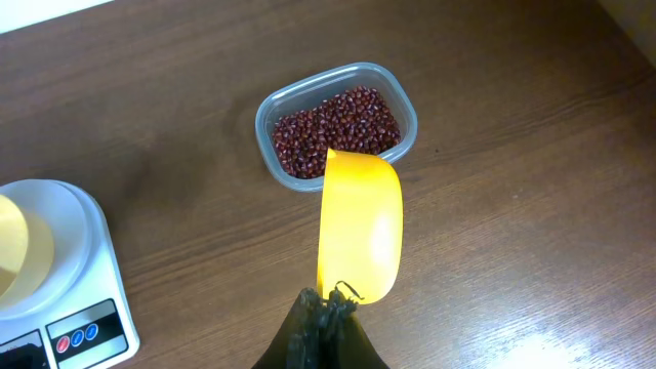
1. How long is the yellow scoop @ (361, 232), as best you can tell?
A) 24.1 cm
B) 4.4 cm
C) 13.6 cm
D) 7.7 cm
B)
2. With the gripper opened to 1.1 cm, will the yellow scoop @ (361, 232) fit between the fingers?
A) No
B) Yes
A)
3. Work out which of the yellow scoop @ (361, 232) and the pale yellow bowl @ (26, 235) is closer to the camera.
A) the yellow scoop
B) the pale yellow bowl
A)
